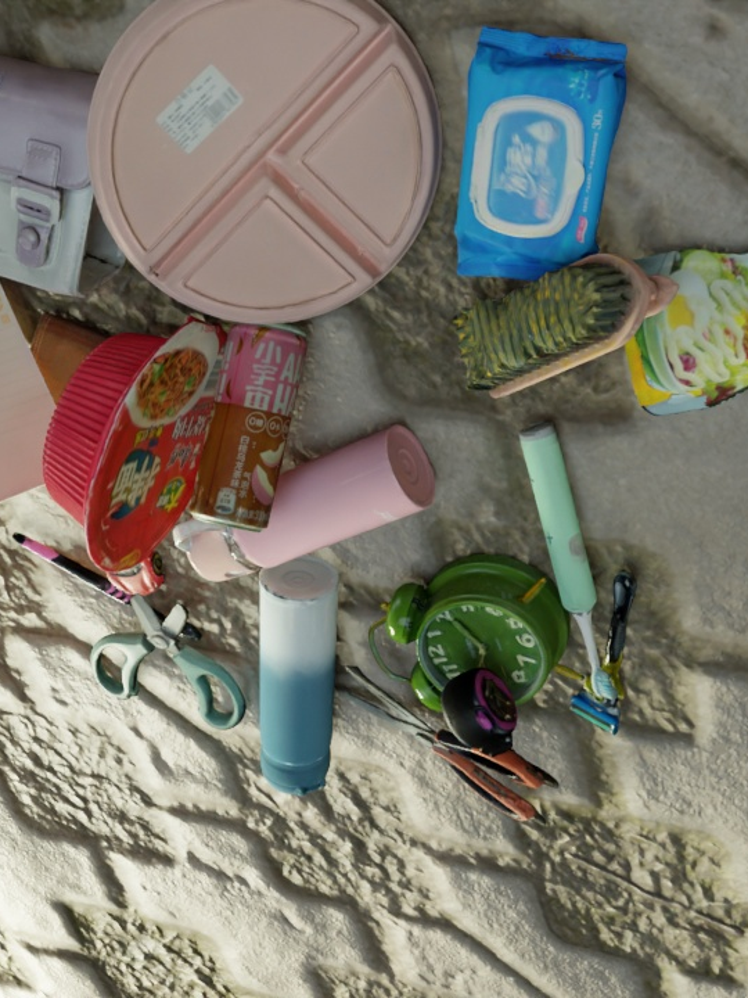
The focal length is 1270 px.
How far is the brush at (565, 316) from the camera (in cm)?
79.9
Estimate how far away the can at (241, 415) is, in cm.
90.4
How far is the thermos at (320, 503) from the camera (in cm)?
95.5
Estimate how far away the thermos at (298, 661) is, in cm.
105.5
